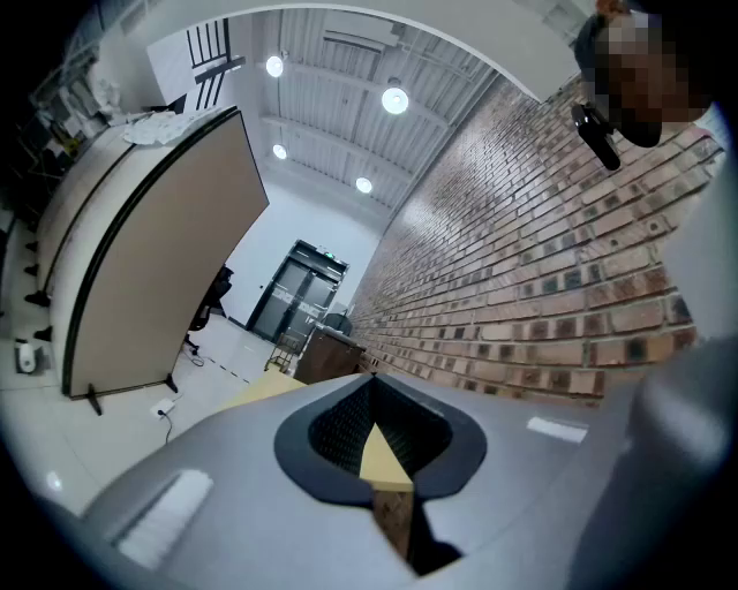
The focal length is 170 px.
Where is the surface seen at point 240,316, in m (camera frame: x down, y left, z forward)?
(0.708, 3.696, 4.281)

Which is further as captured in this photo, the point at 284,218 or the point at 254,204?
the point at 284,218

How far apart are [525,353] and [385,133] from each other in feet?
17.569

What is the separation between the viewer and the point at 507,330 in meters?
0.421

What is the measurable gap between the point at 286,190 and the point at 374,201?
3.248 meters

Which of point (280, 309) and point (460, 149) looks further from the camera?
point (280, 309)

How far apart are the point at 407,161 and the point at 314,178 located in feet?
11.755

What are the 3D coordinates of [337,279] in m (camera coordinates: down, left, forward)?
(-0.380, 1.019, 5.349)

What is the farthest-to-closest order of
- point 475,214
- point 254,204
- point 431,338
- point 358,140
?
point 358,140, point 254,204, point 475,214, point 431,338

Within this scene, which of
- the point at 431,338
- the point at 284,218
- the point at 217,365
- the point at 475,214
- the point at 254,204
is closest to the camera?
the point at 431,338

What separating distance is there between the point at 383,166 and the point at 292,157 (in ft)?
12.384

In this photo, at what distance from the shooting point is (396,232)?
134.24 inches

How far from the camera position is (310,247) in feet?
17.369

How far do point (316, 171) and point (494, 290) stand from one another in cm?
741.7

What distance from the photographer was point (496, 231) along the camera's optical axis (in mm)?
640

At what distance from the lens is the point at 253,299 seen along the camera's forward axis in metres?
4.485

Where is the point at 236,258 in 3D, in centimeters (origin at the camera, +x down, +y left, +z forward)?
(-100.9, 406.6, 452.8)

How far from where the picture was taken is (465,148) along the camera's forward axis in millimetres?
1578

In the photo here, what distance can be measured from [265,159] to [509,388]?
27.376ft

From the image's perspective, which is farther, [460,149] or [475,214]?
[460,149]

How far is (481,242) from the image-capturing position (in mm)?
715

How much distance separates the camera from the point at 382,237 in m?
5.862

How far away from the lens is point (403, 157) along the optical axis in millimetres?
4097
